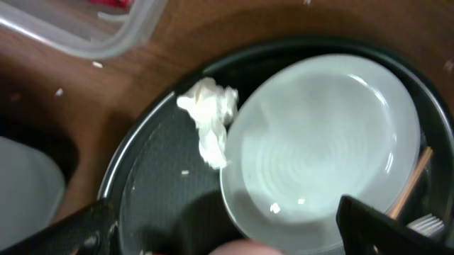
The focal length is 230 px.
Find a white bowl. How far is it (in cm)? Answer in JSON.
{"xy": [322, 144], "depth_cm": 22.0}
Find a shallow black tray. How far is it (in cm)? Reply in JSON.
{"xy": [174, 222], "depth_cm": 21.6}
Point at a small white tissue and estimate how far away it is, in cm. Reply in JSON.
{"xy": [208, 101], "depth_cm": 15.8}
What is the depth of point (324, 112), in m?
0.210
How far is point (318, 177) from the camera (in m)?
0.228
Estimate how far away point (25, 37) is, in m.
0.161
